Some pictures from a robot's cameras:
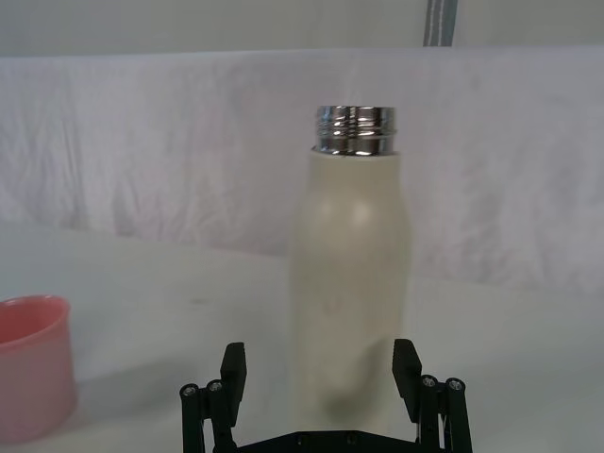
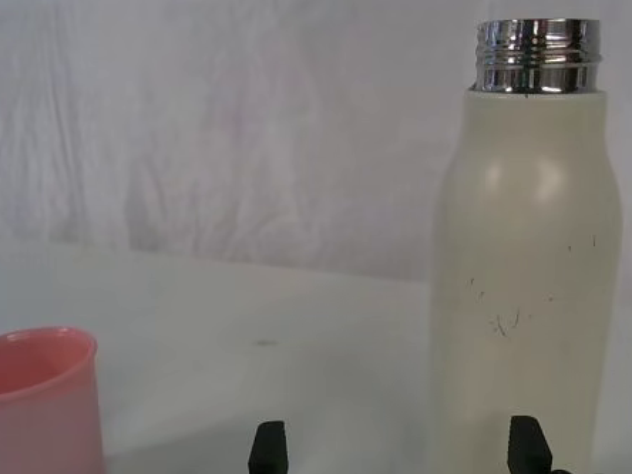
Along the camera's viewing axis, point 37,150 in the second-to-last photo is 73.7 cm out.
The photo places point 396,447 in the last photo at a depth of 32.0 cm.
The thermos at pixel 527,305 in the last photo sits 18.1 cm from the camera.
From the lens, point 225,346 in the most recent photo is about 45.5 cm away.
